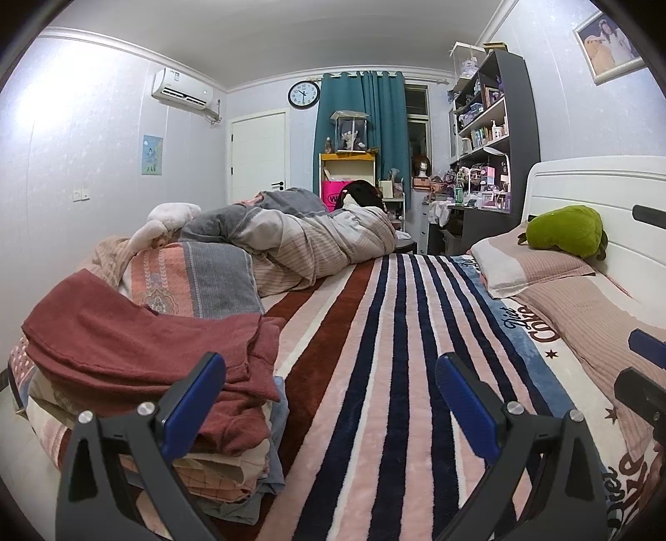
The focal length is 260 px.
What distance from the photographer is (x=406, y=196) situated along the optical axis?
107.23 inches

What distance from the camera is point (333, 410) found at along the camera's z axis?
348 mm

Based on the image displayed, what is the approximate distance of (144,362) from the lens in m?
0.167

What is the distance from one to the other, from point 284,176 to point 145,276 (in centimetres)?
287.2

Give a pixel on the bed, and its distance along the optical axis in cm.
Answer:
(375, 375), 43.3 cm

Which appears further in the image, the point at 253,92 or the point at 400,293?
the point at 253,92

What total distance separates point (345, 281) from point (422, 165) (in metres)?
2.452

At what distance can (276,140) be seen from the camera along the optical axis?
290.2 cm

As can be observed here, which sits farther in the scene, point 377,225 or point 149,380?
point 377,225

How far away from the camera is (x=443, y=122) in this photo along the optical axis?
243.8cm

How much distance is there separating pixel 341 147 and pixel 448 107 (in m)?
1.453

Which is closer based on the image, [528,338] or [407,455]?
[407,455]

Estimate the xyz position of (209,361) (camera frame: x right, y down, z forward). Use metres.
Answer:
(-0.052, 0.034, 0.097)

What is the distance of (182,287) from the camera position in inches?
20.64

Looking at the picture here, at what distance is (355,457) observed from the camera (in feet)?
0.861

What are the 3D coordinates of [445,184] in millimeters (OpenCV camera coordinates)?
(1286, -1085, 2522)

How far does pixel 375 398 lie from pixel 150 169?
2682mm

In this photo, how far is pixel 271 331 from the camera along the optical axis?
0.237 metres
